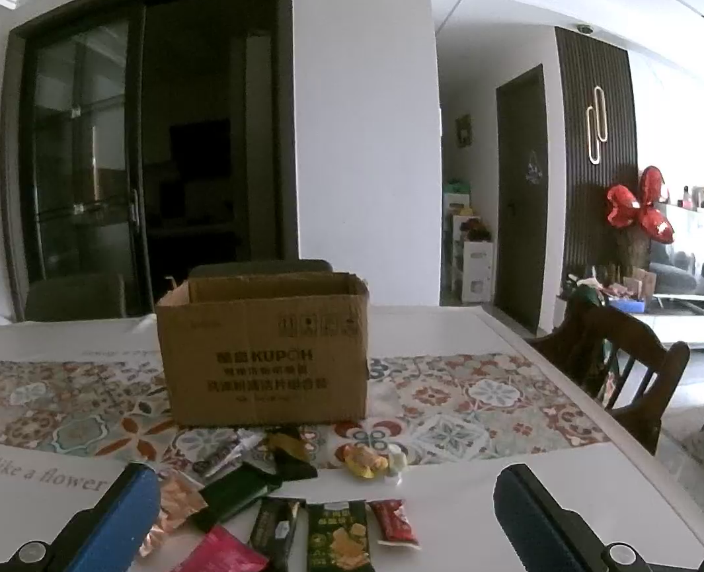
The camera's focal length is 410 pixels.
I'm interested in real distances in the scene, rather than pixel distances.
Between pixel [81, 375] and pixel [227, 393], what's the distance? 14.0 in
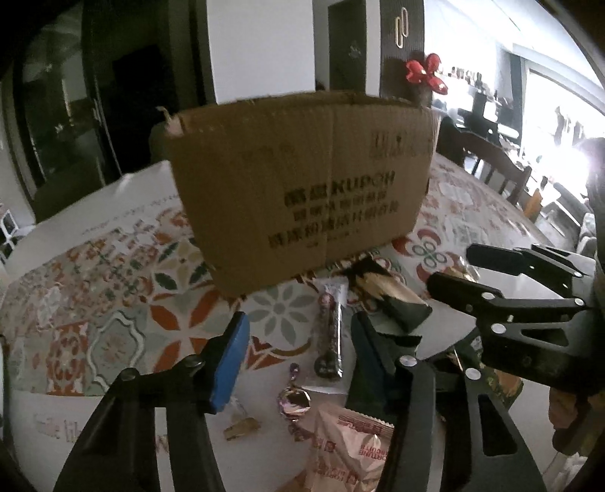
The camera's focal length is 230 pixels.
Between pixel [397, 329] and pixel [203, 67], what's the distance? 54.4 in
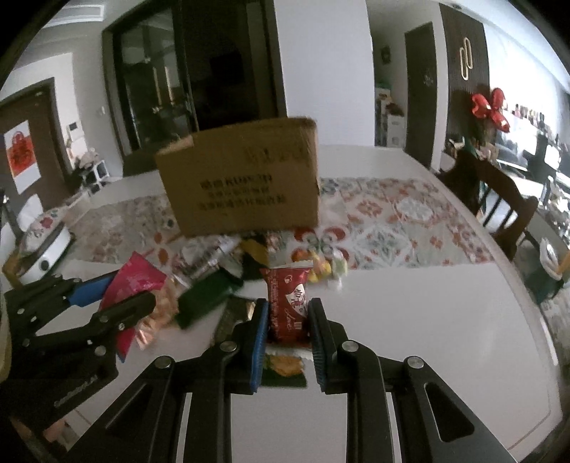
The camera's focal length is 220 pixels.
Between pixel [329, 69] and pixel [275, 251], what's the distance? 54.2 in
